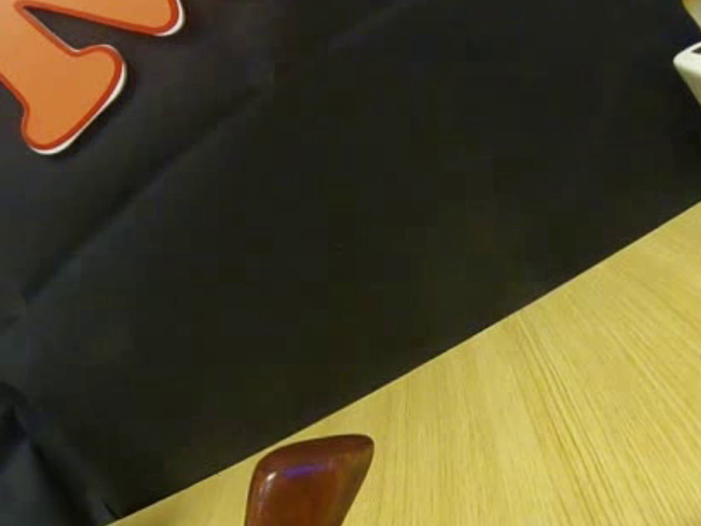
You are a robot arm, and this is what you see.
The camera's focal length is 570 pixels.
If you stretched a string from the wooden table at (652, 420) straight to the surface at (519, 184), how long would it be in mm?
Around 230mm.
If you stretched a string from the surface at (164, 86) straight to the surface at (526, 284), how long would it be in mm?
Around 349mm.
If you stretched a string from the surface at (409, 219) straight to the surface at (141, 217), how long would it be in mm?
Around 223mm.
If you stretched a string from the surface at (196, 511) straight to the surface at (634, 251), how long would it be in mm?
Around 523mm.
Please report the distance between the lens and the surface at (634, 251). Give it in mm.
Estimated at 442mm.
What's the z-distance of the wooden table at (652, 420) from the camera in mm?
Close to 276mm.
